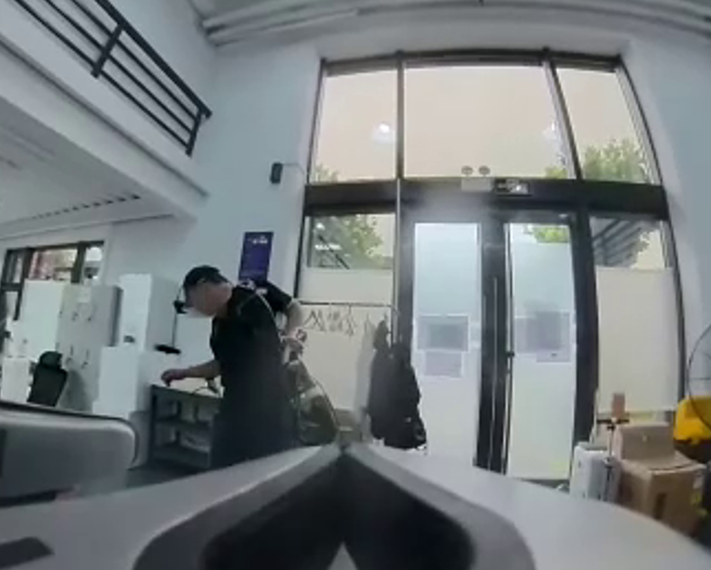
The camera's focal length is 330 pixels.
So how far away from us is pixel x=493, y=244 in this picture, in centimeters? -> 271.7 cm
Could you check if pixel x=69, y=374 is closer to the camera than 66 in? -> no
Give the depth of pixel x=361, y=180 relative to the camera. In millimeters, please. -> 2999 mm
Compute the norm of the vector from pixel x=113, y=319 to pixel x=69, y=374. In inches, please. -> 29.0 in
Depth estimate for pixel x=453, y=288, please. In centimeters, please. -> 272.5 cm
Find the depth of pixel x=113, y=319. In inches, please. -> 99.7 in
